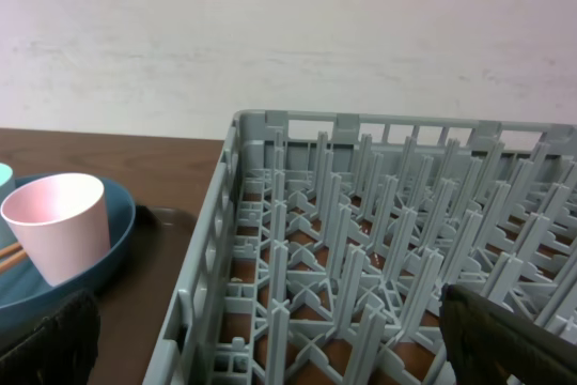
Prompt: Which way to the pink cup from the tool tip, left or right?
Response: Left.

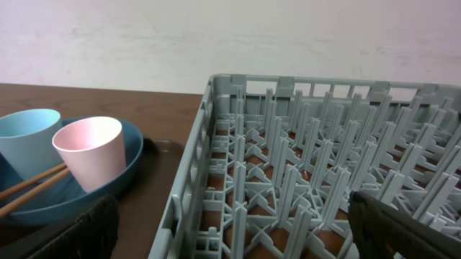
Prompt: Which way to the pink cup from the tool tip, left or right?
Response: Left.

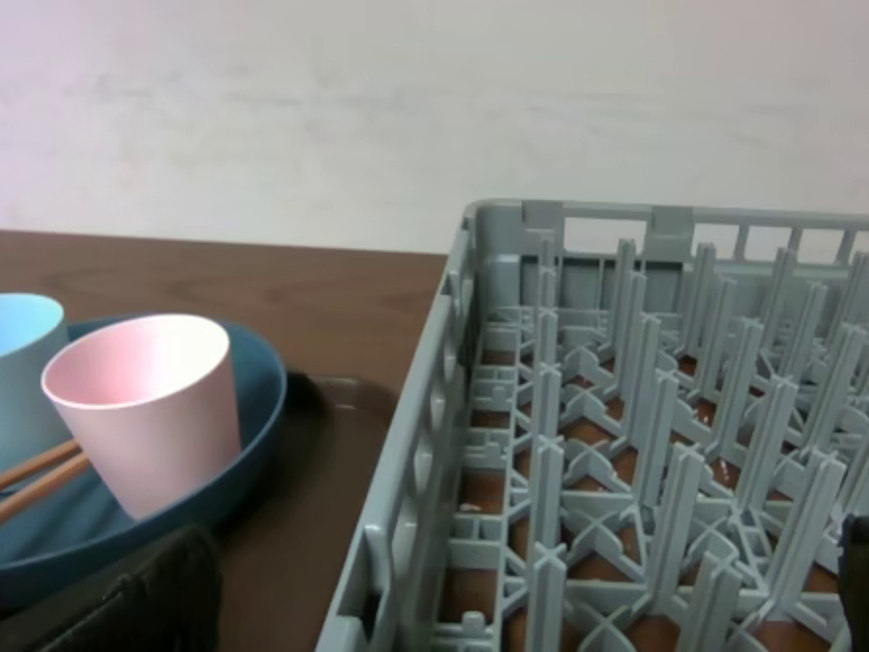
Prompt: Which way to the pink cup from the tool tip, left or right?
Response: Left.

